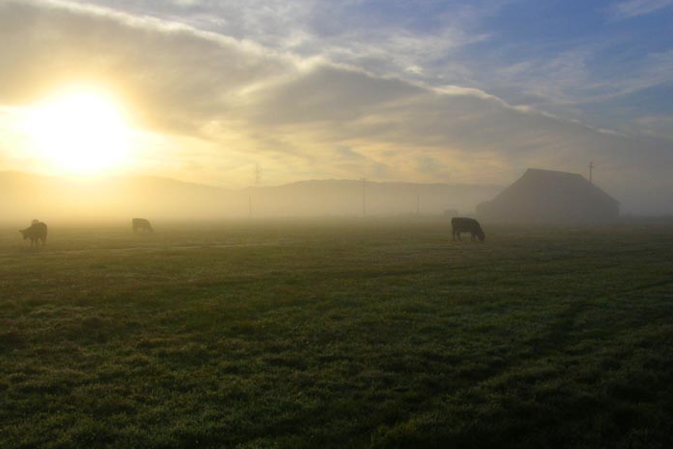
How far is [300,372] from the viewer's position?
9769 millimetres

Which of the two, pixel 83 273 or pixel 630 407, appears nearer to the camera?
pixel 630 407

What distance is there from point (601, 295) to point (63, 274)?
2625 centimetres

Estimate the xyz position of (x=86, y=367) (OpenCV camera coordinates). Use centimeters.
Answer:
(-606, 347, 1019)

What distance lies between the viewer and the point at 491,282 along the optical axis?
22.0 metres

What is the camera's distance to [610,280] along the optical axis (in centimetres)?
2240

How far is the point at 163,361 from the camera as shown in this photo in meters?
10.6

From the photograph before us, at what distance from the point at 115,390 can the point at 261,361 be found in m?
3.26

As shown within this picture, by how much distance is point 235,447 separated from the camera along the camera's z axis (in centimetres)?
678

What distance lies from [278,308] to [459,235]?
3525 centimetres

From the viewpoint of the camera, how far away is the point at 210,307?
1608 centimetres

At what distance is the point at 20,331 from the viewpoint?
41.5 feet

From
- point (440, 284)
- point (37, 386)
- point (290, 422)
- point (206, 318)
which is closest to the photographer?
point (290, 422)

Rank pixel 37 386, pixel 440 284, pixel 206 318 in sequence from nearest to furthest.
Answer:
1. pixel 37 386
2. pixel 206 318
3. pixel 440 284

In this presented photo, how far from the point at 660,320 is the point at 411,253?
2100cm

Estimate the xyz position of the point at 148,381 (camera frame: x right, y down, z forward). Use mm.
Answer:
(-4161, 3473, 9356)

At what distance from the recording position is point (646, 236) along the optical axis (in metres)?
52.5

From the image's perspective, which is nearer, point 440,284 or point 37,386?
point 37,386

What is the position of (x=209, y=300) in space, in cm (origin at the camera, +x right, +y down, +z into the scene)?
(-518, 310, 1729)

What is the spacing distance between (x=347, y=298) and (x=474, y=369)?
8.14 meters

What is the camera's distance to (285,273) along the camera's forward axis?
24.1 metres

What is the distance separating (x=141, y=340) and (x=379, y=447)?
821 centimetres

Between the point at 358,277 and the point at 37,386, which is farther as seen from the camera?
the point at 358,277
